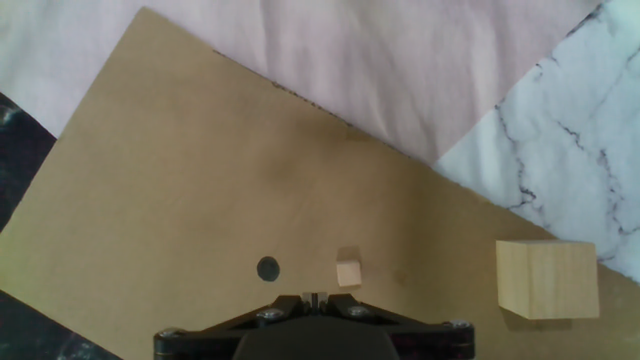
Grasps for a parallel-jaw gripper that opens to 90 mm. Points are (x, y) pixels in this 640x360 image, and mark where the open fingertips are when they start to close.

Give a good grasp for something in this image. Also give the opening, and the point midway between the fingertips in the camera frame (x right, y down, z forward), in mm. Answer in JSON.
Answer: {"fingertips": [[325, 272], [369, 269]], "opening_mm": 41, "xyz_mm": [23, 87, 416]}

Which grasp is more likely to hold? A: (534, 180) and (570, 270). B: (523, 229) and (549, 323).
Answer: B

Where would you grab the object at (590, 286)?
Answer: [[534, 230], [553, 322]]

